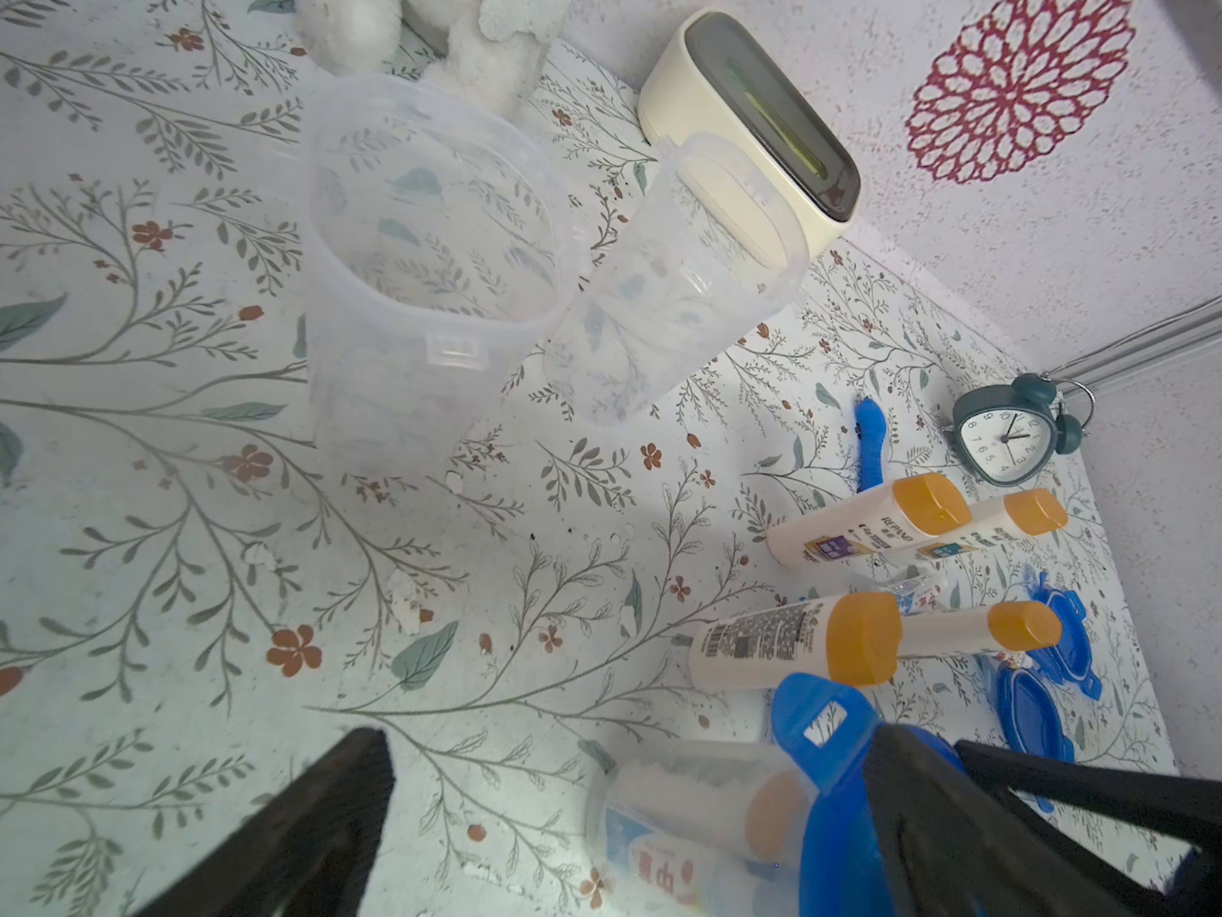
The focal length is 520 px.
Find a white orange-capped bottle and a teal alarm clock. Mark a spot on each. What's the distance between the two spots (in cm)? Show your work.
White orange-capped bottle: pixel (912, 510), depth: about 28.8 cm
Teal alarm clock: pixel (1010, 429), depth: about 50.7 cm
Gap across the image: about 21.8 cm
Depth gap = 50.7 - 28.8 = 21.9 cm
Total distance = sqrt(gap across the image^2 + depth gap^2) = sqrt(21.8^2 + 21.9^2) = 30.9 cm
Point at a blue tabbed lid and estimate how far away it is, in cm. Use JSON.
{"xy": [845, 883], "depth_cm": 12.8}
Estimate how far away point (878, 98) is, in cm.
47.6
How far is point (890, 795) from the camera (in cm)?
8.7
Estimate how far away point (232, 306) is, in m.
0.23
